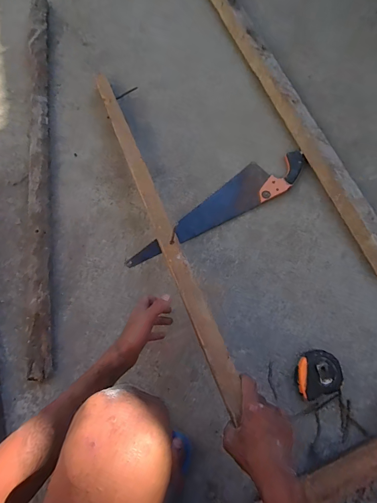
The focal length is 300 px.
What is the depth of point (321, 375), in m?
0.560
